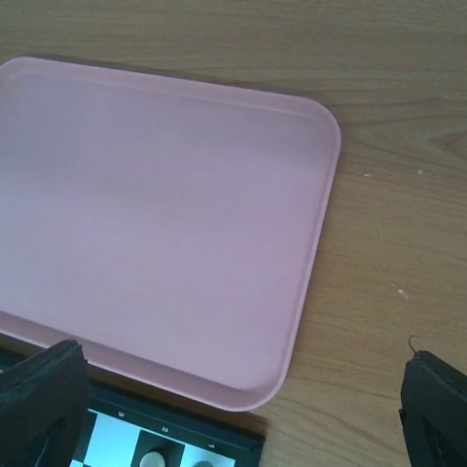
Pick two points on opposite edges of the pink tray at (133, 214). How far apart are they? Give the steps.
Actual size ≈ 22.2 cm
Edge pixels: (93, 363), (160, 77)
Size in the image = √((160 - 93)² + (363 - 77)²) = 294 px
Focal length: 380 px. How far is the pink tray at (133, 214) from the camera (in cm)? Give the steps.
Depth = focal length × actual size / size in the image = 380 × 22.2 / 294 = 28.7 cm
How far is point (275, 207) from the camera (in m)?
0.274
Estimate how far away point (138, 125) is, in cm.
30.6
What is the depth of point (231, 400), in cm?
24.6
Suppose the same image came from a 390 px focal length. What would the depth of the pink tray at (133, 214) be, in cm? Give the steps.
Depth = focal length × actual size / size in the image = 390 × 22.2 / 294 = 29.4 cm
